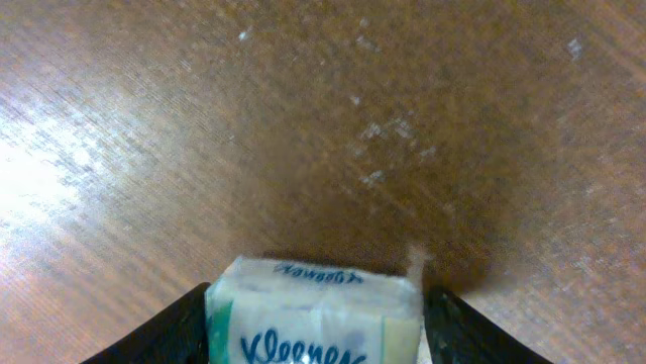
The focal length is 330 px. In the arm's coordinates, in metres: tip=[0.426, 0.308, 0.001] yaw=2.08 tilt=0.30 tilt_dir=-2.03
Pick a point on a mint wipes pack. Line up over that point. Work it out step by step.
Mint wipes pack: at (297, 312)
Going straight down, the gripper lands at: (319, 301)
Error right in the image ≈ -0.002 m
Error up in the image ≈ 0.009 m (measured in the arm's xy plane; from this camera angle, the point appears below the landing spot)
Image right, in the arm's axes = (cos(yaw), sin(yaw)) = (cos(2.08), sin(2.08)) = (-0.487, 0.873)
Image up, in the arm's axes = (-sin(yaw), cos(yaw)) = (-0.873, -0.487)
Move = error right × image right + error up × image up = -0.002 × (-0.487, 0.873) + 0.009 × (-0.873, -0.487) = (-0.007, -0.006) m
New position = tip + move = (0.426, 0.308) + (-0.007, -0.006) = (0.419, 0.302) m
Length of the move = √((-0.007)² + (-0.006)²) = 0.009 m
Lined up before the move (within 0.02 m)? 0.009 < 0.02, so yes
